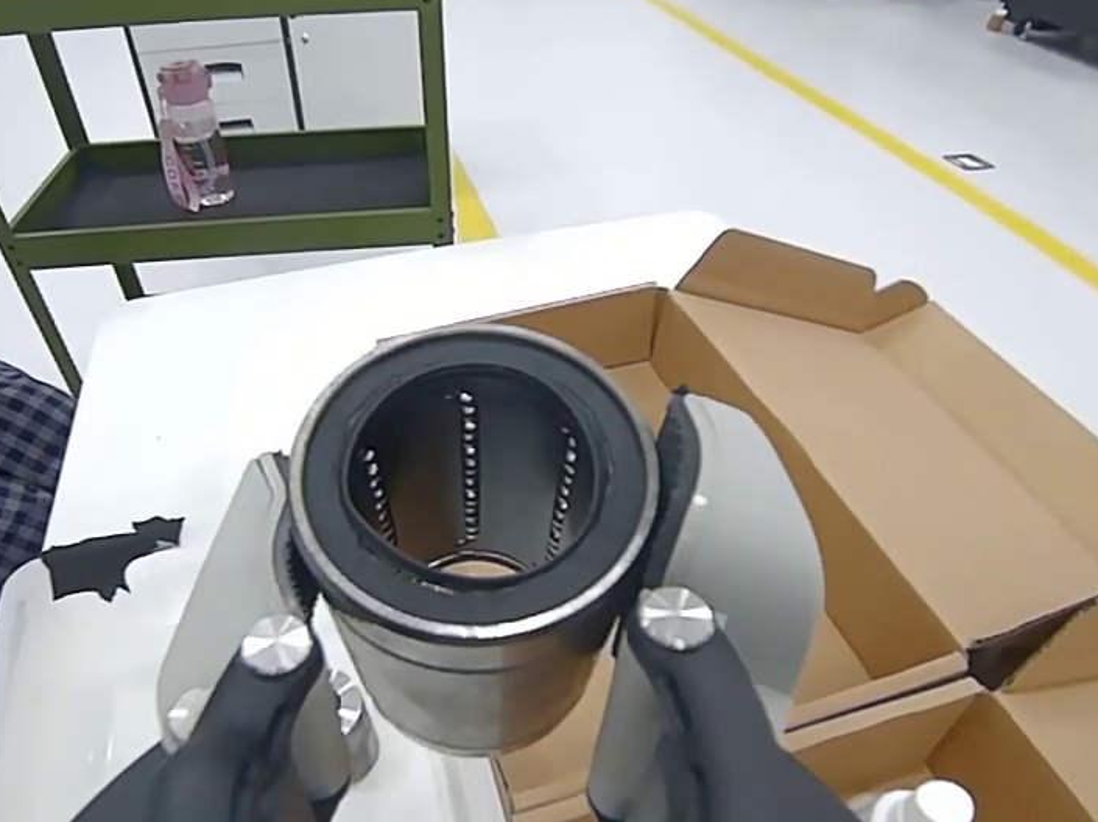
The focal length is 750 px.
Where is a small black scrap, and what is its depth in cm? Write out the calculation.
Pixel: (116, 558)
Edges: (50, 584), (177, 545)
Span in the image = sqrt((177 - 50)^2 + (584 - 545)^2) = 133 px
Physical span: about 6.2 cm
Distance from the camera = focal length * physical span / span in the image = 750 * 6.2 / 133 = 35.0 cm
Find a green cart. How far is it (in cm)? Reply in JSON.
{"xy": [117, 162], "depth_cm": 128.4}
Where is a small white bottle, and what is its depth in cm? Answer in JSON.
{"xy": [922, 814], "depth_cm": 20.6}
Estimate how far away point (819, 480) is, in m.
0.39
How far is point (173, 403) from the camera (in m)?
0.57
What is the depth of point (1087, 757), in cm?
28.6
